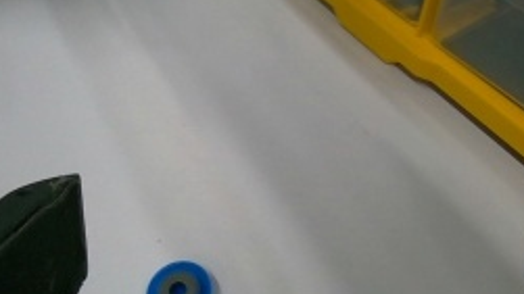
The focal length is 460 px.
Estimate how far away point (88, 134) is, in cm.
26.2
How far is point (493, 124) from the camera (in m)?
0.237
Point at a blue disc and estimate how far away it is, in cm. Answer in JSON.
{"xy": [182, 286], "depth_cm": 20.6}
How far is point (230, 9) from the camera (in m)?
0.327
